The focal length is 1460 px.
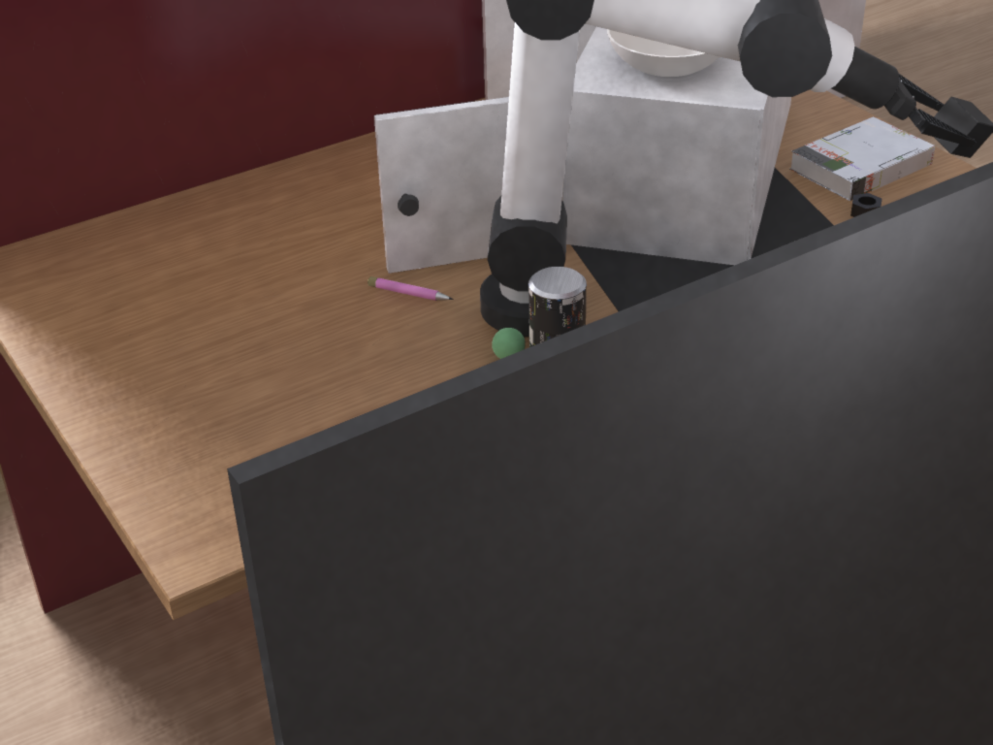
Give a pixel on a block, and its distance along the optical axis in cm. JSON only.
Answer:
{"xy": [965, 124], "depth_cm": 162.4}

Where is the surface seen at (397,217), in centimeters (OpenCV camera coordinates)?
(-12.7, -19.8, 186.3)

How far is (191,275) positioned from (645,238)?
1.971 ft

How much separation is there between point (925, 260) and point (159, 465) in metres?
0.839

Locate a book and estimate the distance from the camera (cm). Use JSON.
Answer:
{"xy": [862, 158], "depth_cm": 207.2}

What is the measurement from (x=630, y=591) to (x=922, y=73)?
2905mm

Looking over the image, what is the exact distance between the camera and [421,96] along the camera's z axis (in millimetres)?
2255

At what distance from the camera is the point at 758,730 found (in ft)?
5.298

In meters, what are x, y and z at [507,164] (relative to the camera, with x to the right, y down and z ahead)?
(0.013, -0.242, 1.695)

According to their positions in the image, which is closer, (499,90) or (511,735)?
(511,735)

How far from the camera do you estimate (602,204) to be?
1.909 meters

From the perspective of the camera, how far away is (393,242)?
1.882 meters

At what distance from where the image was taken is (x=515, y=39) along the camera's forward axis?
5.285ft

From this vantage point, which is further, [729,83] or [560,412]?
[729,83]

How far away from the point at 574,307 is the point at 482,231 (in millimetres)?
293

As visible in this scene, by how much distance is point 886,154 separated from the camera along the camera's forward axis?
208.0 cm

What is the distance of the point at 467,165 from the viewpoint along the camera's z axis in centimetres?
184.5

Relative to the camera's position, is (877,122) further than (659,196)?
Yes

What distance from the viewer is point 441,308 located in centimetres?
184.5
